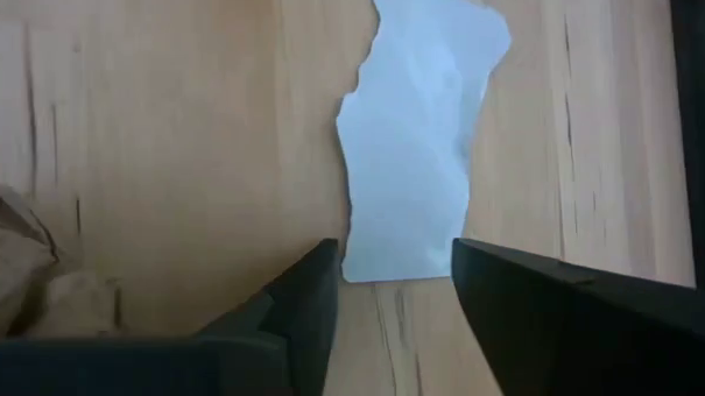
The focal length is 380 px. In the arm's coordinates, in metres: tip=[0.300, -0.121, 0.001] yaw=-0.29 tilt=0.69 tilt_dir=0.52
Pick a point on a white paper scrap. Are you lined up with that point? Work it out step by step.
White paper scrap: pixel (415, 128)
Where the gripper would land if lowered vertically: (394, 252)
Offset right in the image ≈ 0.014 m
Offset up in the image ≈ 0.041 m
Image right, in the arm's axes = (cos(yaw), sin(yaw)) = (cos(-0.29), sin(-0.29)) = (0.958, -0.286)
Image up, in the arm's axes = (-sin(yaw), cos(yaw)) = (0.286, 0.958)
Move = offset right · image right + offset up · image up = 0.014 · (0.958, -0.286) + 0.041 · (0.286, 0.958) = (0.025, 0.035) m
Target = tip + move = (0.300, -0.121) + (0.025, 0.035) = (0.325, -0.086) m
Length of the move = √(0.025² + 0.035²) = 0.043 m
Lined up (within 0.02 m)? 0.043 ≥ 0.02, so no
